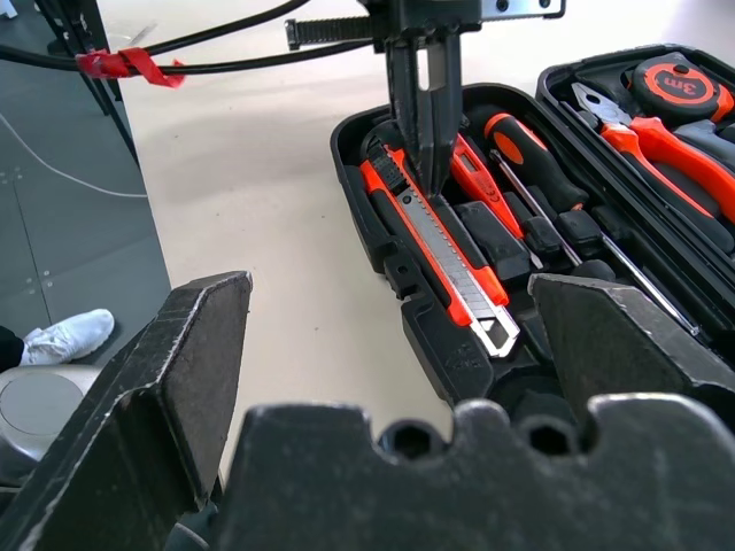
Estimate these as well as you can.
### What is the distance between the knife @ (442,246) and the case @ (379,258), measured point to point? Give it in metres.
0.032 m

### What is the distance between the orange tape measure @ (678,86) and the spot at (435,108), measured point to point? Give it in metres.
0.193 m

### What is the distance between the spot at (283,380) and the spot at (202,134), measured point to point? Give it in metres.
0.191 m

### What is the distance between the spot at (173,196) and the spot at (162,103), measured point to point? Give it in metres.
0.099 m

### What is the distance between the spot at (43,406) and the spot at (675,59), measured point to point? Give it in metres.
0.515 m

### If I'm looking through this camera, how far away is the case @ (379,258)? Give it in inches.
9.1 in

